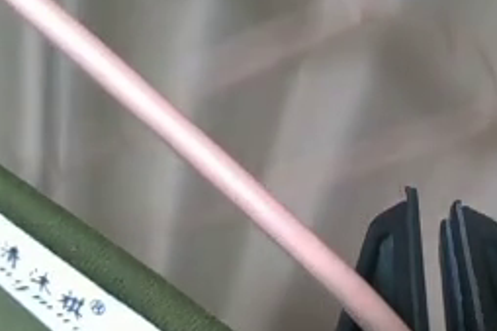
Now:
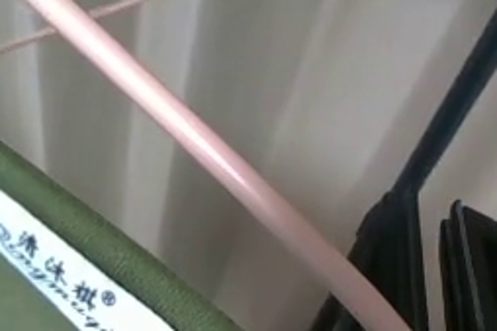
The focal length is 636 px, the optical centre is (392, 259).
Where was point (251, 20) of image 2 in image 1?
[377, 186]
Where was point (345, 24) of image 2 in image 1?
[465, 198]
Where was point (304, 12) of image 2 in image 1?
[427, 184]
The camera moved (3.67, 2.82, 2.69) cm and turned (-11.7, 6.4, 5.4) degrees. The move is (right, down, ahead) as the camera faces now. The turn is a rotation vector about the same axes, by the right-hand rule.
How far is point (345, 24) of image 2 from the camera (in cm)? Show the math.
In image 1: (465, 198)
Lens distortion: small
Without the rotation = (465, 198) rotated by (11.7, -6.4, -5.4) degrees = (383, 60)
Disparity in x = 383 - 345 = 38 px
Pixels from centre = 383 - 392 = -9 px
Depth = (focal length * move right - pixels from centre * move ahead) / disparity = (636 * 3.67 - (-9) * 2.69) / 38 = (2334.12 - (-24.21)) / 38 = 2358.33 / 38 = 62.1 cm
